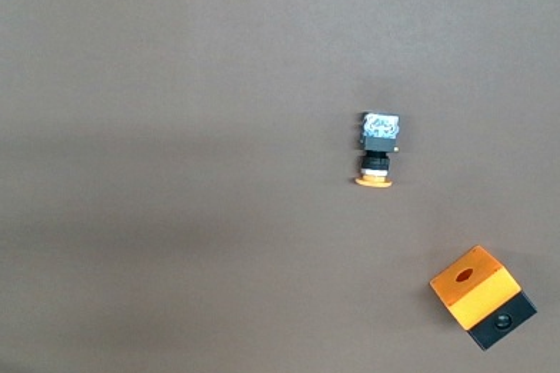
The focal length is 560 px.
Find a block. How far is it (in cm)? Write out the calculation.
Position in the image: (477, 287)
Endpoints: (455, 262), (510, 330)
Size in pixels = √((510 - 455)² + (330 - 262)²) = 87 px
Physical size ≈ 9.2 cm
Depth = focal length · physical size / size in pixels = 560 · 9.2 / 87 = 59.2 cm
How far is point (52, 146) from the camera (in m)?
0.598
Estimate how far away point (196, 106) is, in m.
0.592
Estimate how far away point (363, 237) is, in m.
0.628
